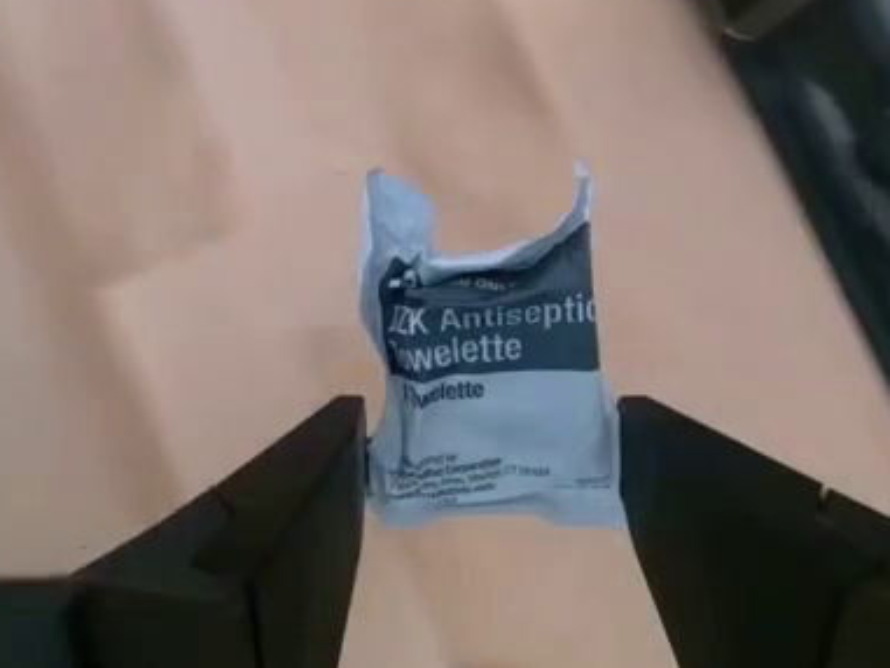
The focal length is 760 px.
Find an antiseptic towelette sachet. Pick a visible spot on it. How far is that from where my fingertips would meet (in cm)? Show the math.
Where the fingertips would meet: pixel (499, 435), depth ≈ 11.0 cm
Antiseptic towelette sachet: pixel (491, 381), depth ≈ 10.4 cm
Forward = object depth − fingertip depth = 10.4 − 11.0 = -0.6 cm
Right of the fingertips ≈ -0.1 cm
Down from the fingertips ≈ -0.8 cm
Straight-line distance = √(forward² + right² + down²) = √((-0.6)² + (-0.1)² + (-0.8)²) = 1.0 cm
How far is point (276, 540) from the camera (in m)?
0.065
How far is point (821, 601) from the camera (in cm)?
6.1
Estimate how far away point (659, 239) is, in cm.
22.8
